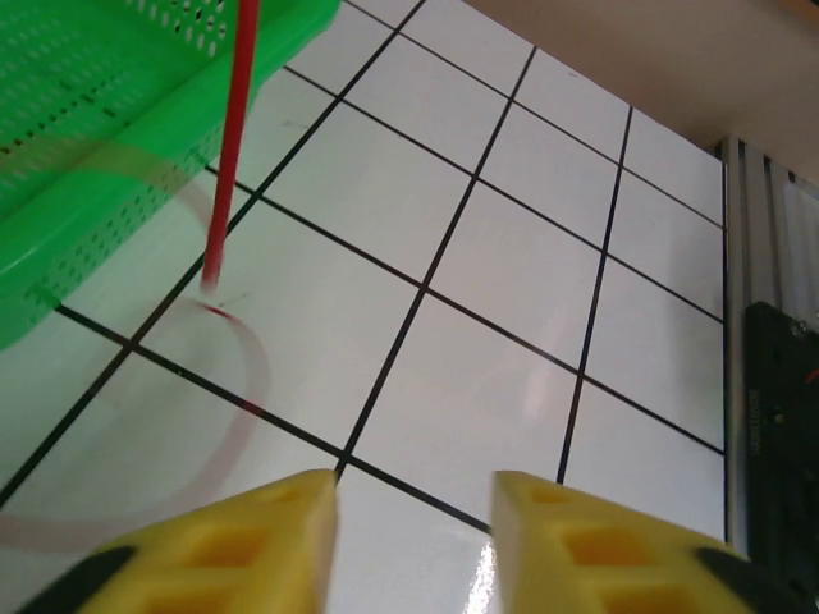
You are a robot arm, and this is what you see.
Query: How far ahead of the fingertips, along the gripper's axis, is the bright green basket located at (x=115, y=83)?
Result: 21.5 cm.
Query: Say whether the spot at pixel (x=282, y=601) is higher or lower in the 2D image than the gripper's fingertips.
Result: Lower.
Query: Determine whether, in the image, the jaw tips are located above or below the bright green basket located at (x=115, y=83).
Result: Below.
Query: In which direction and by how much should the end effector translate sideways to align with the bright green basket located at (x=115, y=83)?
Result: Left: 15.3 cm.
